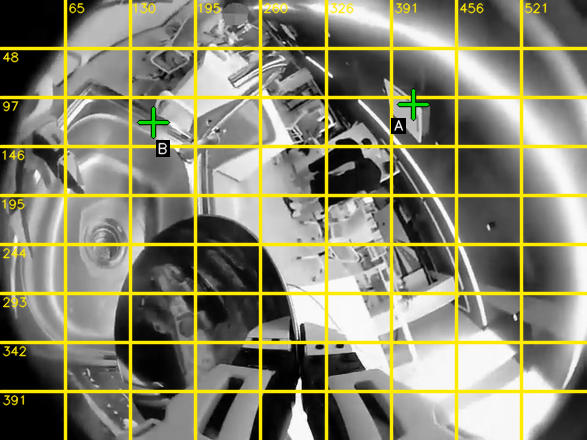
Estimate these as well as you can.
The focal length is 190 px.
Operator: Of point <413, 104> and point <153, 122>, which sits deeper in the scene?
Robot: point <413, 104>
